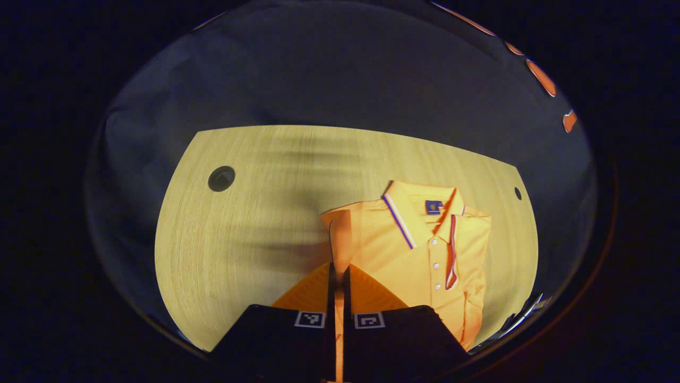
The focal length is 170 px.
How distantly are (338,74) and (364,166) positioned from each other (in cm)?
18.5

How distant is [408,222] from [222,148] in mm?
377

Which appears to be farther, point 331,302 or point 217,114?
point 217,114

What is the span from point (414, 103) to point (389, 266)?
0.314m

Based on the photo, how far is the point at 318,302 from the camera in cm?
7.7

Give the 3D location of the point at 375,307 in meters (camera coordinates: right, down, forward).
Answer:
(0.020, 0.070, 0.073)

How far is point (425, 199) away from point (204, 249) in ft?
1.242

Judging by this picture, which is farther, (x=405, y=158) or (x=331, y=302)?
(x=405, y=158)

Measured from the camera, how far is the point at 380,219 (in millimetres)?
246

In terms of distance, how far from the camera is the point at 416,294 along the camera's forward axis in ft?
0.639

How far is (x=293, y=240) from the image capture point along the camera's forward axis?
0.714 feet

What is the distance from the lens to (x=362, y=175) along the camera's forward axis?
283 millimetres

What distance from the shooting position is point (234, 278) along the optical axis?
0.175 meters

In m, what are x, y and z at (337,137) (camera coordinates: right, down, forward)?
(-0.004, -0.129, 0.318)

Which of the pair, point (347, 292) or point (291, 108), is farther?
point (291, 108)

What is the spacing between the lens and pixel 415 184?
0.285 m

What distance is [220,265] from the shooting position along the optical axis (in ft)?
0.588

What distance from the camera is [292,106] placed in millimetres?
268

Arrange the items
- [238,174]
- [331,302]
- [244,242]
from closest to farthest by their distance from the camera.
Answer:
[331,302]
[244,242]
[238,174]

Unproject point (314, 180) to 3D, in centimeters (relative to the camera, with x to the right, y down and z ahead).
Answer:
(-3.9, -2.7, 26.5)

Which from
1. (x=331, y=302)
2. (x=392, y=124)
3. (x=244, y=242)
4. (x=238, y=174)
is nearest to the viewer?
(x=331, y=302)

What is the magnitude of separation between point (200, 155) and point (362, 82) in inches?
13.80

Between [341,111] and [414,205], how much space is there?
233mm
